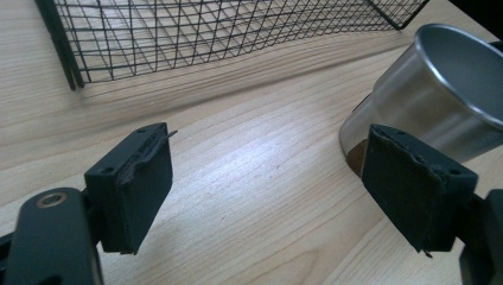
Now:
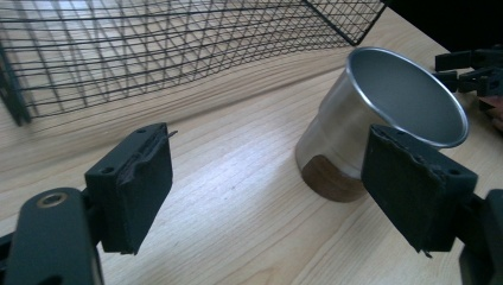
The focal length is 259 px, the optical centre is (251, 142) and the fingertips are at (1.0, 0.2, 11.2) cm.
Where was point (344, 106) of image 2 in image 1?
[409, 85]
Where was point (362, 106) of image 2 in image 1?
[433, 84]
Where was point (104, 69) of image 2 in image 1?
[150, 39]
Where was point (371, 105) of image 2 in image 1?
[446, 83]
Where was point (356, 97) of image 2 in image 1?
[427, 75]
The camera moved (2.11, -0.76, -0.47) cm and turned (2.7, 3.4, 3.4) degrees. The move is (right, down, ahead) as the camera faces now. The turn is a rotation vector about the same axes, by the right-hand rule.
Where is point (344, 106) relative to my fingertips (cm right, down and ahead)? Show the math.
Same point in image 1: (409, 85)
Lens distortion: small
Corrected for the turn = (409, 85) rotated by (-2.7, -3.4, -3.4) degrees = (384, 91)
Parallax in x = 384 - 344 = 40 px
Pixels from centre = 384 - 251 = 133 px
Depth = (focal length * move right - pixels from centre * move ahead) / parallax = (259 * 2.11 - 133 * (-0.47)) / 40 = (546.49 - (-62.51)) / 40 = 609 / 40 = 15.2 cm
Right of the camera = (x - centre x) * depth / focal length = (344 - 251) * 15.2 / 259 = 5.5 cm
Down from the camera = (y - centre y) * depth / focal length = (106 - 142) * 15.2 / 259 = -2.1 cm
From the fingertips = (right, down, depth) - fingertips = (5.5, -2.1, 15.2) - (1.0, 0.2, 11.2) = (4.5, -2.3, 4.0) cm
If I closed now, would that point be between the fingertips? no
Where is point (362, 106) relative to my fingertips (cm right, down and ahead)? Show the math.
Same point in image 1: (433, 84)
Lens distortion: small
Corrected for the turn = (433, 84) rotated by (-2.7, -3.4, -3.4) degrees = (406, 89)
Parallax in x = 406 - 362 = 44 px
Pixels from centre = 406 - 251 = 155 px
Depth = (focal length * move right - pixels from centre * move ahead) / parallax = (259 * 2.11 - 155 * (-0.47)) / 44 = (546.49 - (-72.85)) / 44 = 619.34 / 44 = 14.1 cm
Right of the camera = (x - centre x) * depth / focal length = (362 - 251) * 14.1 / 259 = 6.0 cm
Down from the camera = (y - centre y) * depth / focal length = (106 - 142) * 14.1 / 259 = -2.0 cm
From the fingertips = (right, down, depth) - fingertips = (6.0, -2.0, 14.1) - (1.0, 0.2, 11.2) = (5.0, -2.2, 2.9) cm
If I closed now, would that point be between the fingertips? no
